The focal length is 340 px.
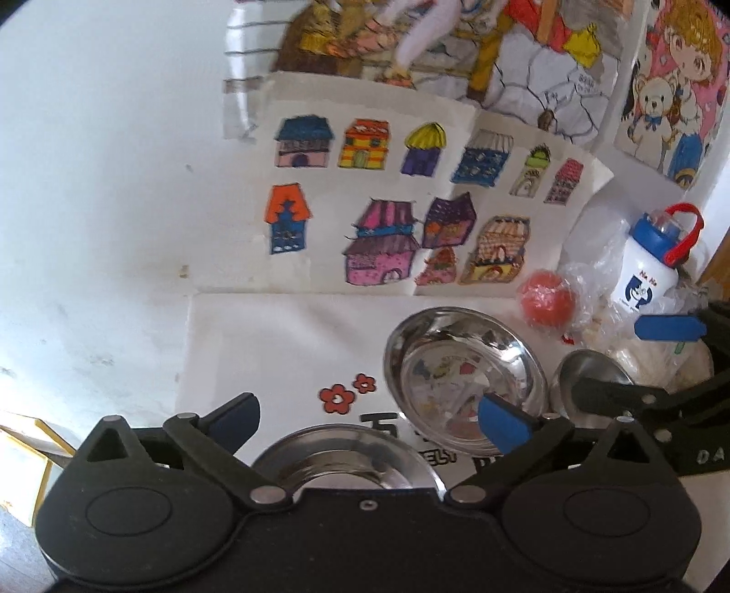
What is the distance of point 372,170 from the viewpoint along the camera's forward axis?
0.289 m

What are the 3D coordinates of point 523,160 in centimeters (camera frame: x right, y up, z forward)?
(15.8, 15.6, 29.6)

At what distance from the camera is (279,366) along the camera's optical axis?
1.011 feet

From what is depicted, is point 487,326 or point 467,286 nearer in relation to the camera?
point 487,326

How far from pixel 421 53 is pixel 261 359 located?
30.7 centimetres

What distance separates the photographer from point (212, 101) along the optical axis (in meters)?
0.217

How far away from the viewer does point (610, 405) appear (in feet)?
0.431

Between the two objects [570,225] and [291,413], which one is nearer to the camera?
[291,413]

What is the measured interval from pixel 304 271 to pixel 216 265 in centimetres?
9.6

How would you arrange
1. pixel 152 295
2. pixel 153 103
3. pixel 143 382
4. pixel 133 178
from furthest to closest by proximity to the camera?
1. pixel 143 382
2. pixel 152 295
3. pixel 133 178
4. pixel 153 103

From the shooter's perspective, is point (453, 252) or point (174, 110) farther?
point (453, 252)

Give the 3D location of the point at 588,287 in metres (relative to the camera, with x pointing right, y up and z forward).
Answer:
(0.277, 0.033, 0.364)

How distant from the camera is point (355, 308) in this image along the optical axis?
1.230 ft

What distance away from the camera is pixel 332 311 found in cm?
36.6

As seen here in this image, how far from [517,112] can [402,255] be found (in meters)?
0.195

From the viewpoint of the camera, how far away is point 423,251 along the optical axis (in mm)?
361

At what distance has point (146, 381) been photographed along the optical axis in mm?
463

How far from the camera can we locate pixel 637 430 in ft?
0.233

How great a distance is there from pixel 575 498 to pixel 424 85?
11.46 inches

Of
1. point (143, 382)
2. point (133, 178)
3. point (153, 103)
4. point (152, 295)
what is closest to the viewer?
point (153, 103)

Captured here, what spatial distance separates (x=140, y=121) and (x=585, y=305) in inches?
19.95

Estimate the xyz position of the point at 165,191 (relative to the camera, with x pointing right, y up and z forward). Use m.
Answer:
(-0.190, 0.115, 0.264)

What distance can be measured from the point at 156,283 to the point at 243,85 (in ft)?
0.788
